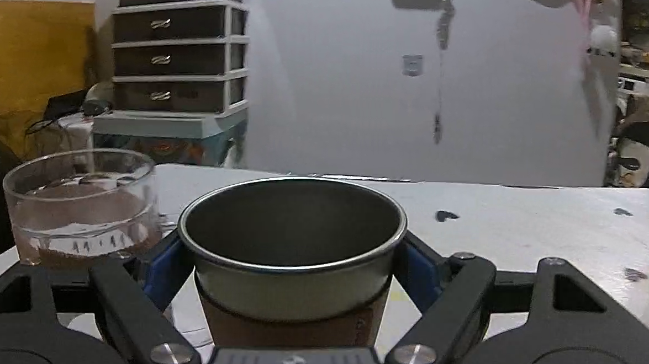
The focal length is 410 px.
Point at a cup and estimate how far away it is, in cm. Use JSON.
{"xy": [292, 255], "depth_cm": 16.7}
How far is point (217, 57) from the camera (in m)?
0.970
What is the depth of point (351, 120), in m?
1.148
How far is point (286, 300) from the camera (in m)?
0.107
